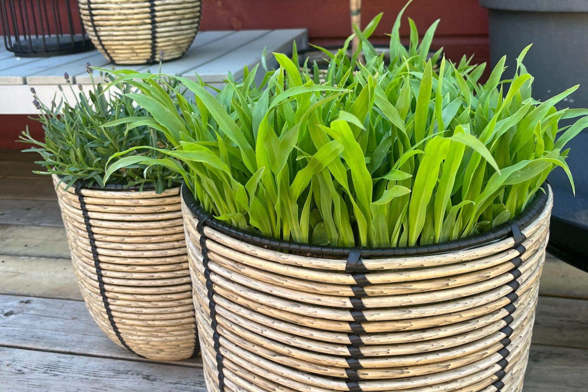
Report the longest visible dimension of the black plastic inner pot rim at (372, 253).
13.6 in.
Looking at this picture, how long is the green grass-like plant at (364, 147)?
19.4 in.
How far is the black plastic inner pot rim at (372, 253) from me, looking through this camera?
29.9 in.
